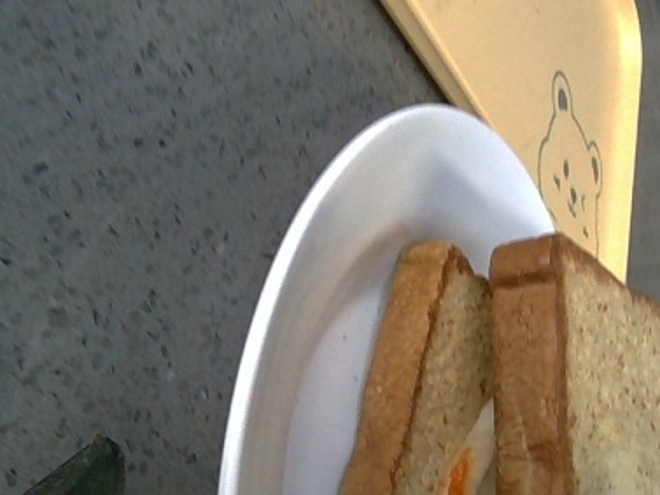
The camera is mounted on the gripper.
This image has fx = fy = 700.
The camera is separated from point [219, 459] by 154mm.
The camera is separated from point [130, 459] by 135mm.
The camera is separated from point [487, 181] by 214mm.
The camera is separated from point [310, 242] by 136mm.
